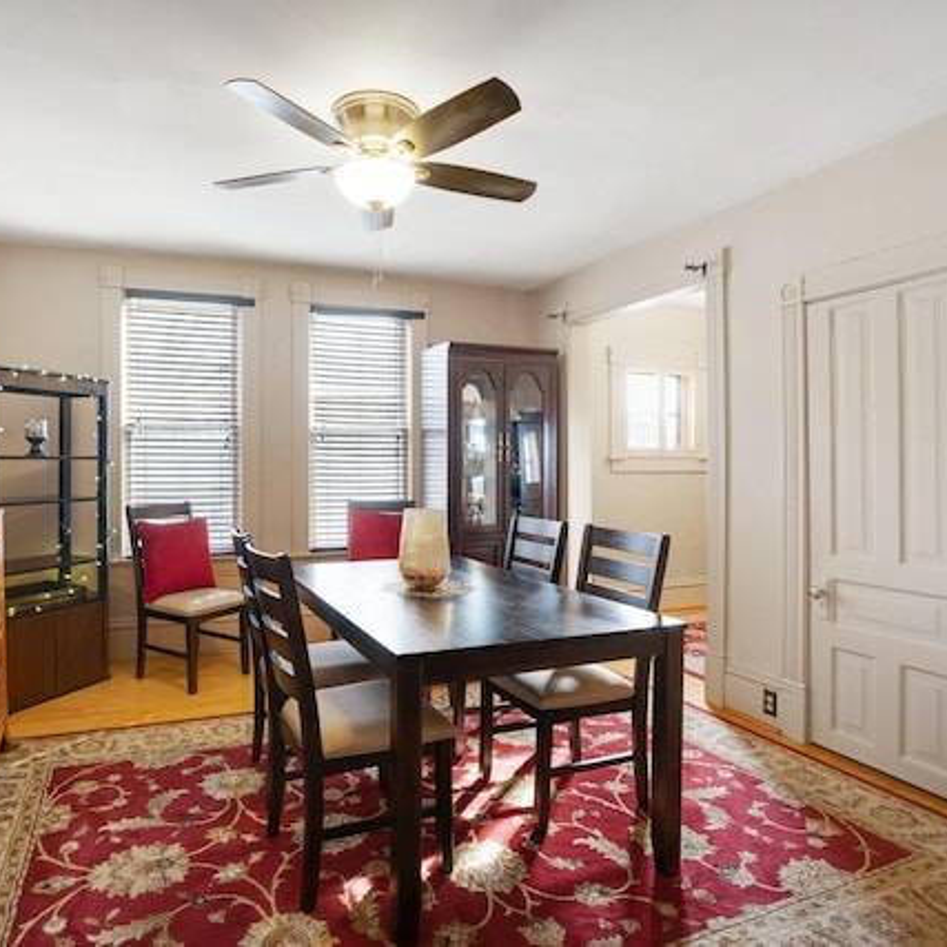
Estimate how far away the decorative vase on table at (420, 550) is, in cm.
239.8
